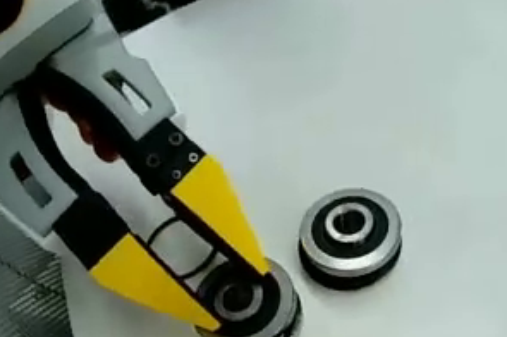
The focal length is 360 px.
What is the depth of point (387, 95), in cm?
23.1
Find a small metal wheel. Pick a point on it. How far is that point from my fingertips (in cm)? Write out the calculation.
Where the fingertips would meet: pixel (293, 331), depth ≈ 12.5 cm
Small metal wheel: pixel (349, 243), depth ≈ 13.9 cm
Ahead = object depth - fingertip depth = 13.9 - 12.5 = 1.4 cm
Right of the fingertips ≈ 2.2 cm
Down from the fingertips ≈ -3.1 cm
Distance = √(ahead² + right² + down²) = √(1.4² + 2.2² + (-3.1)²) = 4.1 cm
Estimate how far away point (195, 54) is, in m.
0.360
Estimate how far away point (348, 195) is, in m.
0.159
